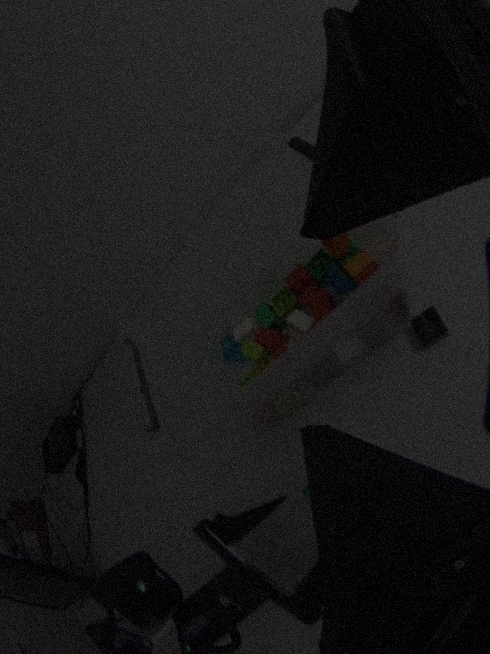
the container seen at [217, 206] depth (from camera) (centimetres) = 28.7
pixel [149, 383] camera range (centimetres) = 32.0
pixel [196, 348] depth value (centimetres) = 40.2
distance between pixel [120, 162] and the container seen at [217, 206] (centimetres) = 26.8
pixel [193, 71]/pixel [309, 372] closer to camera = pixel [309, 372]
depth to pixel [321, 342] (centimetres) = 18.4
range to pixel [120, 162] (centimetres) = 42.4
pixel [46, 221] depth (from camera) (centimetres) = 43.3
